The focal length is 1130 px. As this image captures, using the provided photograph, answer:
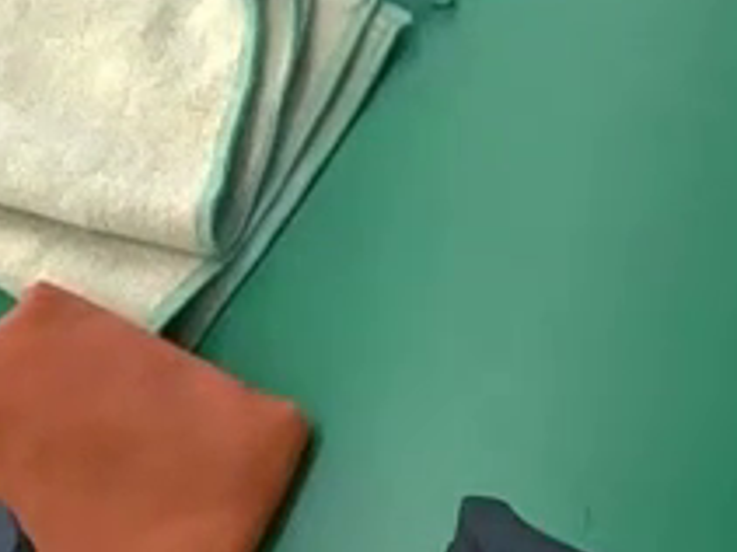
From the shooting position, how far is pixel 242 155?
1.404 ft

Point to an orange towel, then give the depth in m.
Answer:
(103,473), 0.371 m

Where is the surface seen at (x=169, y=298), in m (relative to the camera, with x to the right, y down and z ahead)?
(-0.074, 0.008, 0.413)

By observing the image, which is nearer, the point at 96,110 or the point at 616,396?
the point at 616,396

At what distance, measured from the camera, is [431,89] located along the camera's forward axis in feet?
1.456

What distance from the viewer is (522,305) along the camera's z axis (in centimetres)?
40.2

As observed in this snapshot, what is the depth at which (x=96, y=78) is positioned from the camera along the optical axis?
45.5cm

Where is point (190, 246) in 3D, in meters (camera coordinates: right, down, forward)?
(-0.066, -0.011, 0.412)

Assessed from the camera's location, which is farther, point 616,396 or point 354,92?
point 354,92

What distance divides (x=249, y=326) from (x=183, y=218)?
0.155 feet

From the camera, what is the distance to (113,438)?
1.226 feet

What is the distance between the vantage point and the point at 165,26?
46.0 cm

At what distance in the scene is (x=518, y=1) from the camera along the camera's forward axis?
45.0cm

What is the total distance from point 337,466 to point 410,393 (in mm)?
36

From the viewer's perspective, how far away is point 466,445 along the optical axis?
38.7 centimetres

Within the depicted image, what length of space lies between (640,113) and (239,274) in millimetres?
150

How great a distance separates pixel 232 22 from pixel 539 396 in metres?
0.185
